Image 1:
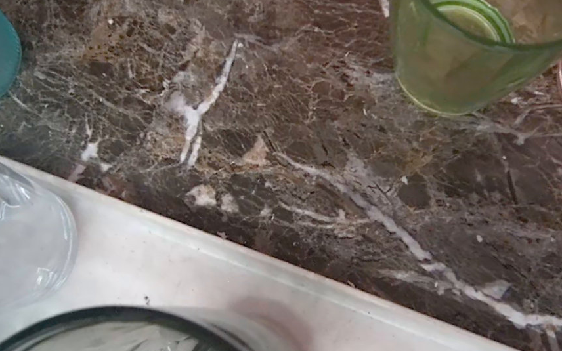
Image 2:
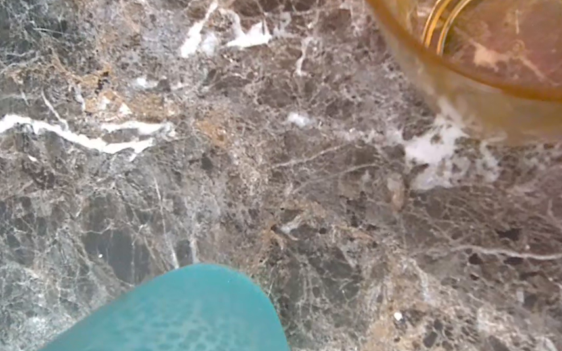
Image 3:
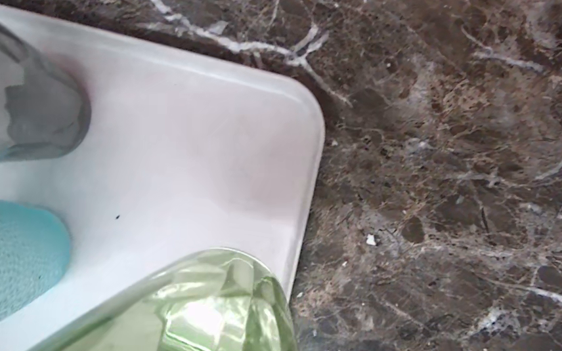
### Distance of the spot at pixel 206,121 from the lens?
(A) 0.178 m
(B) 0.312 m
B

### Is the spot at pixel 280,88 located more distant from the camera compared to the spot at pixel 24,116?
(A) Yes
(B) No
A

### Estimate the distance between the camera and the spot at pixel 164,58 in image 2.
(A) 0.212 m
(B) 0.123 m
A

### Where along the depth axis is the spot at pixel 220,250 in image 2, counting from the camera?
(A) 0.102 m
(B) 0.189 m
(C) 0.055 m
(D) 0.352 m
B

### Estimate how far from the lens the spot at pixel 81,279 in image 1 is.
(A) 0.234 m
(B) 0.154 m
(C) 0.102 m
A

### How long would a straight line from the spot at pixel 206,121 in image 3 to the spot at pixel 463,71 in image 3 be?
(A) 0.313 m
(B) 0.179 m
B

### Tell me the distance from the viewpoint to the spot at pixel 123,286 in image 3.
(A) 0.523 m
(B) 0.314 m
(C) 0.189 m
B

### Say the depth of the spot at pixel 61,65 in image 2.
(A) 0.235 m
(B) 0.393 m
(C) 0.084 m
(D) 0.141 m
A

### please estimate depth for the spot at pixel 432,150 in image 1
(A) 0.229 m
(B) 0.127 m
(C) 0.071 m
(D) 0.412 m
A

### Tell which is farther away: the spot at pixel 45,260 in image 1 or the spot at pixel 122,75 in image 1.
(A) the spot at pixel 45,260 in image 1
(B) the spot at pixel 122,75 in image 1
B

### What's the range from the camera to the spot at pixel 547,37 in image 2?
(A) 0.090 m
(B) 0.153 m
B

